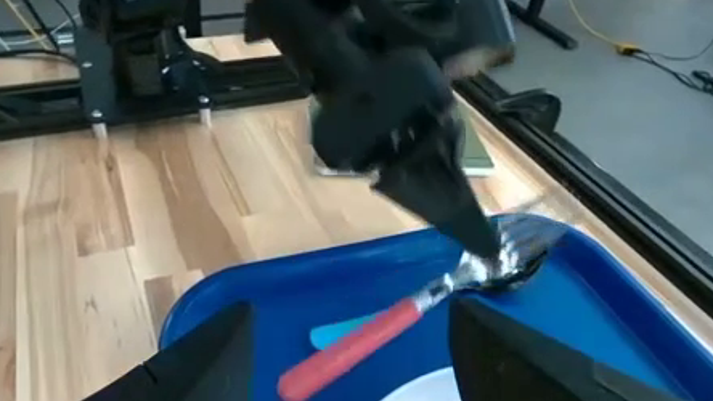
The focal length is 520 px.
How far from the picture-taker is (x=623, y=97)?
2726mm

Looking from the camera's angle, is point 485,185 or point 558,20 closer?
point 485,185

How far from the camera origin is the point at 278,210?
1.491ft

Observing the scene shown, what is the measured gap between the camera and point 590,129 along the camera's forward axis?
2.431 m

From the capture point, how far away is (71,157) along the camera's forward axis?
1.538 feet

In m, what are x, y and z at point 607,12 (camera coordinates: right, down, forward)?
(1.619, -1.221, 3.624)

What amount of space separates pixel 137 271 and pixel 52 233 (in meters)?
0.083

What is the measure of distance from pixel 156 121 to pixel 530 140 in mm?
393

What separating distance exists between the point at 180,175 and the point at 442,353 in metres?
0.277

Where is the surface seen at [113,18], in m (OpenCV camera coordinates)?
(-0.214, -0.160, 0.450)

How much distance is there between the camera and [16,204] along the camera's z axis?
414mm

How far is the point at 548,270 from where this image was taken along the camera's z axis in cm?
44.4

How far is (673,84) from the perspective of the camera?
2.913 meters

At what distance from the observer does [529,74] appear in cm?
277.4

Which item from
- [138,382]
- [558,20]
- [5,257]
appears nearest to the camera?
[138,382]

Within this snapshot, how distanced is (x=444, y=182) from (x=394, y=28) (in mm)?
88

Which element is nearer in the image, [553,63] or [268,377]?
[268,377]

